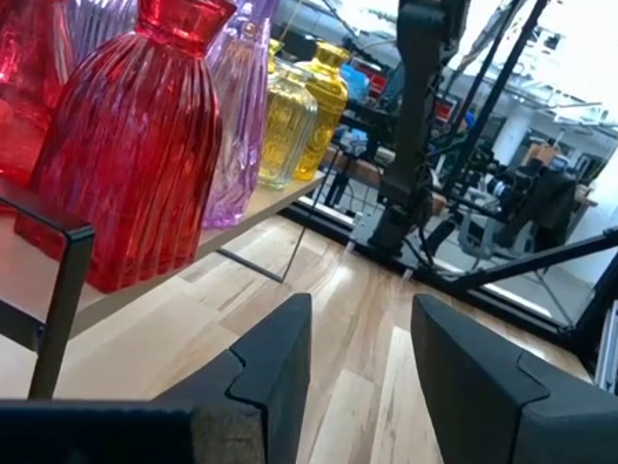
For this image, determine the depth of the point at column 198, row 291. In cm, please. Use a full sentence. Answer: The point at column 198, row 291 has a depth from the camera of 46.8 cm.
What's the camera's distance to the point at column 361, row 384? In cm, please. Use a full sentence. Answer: From where the picture was taken, the point at column 361, row 384 is about 42.4 cm away.
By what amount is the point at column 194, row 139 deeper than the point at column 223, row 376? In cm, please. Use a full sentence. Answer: Taking the point at column 223, row 376 as the reference, the point at column 194, row 139 is farther away by 10.9 cm.
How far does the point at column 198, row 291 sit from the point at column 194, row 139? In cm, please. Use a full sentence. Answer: The distance from the point at column 194, row 139 to the point at column 198, row 291 is 31.6 cm.
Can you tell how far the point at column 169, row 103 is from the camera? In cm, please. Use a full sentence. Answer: The point at column 169, row 103 has a depth from the camera of 16.2 cm.
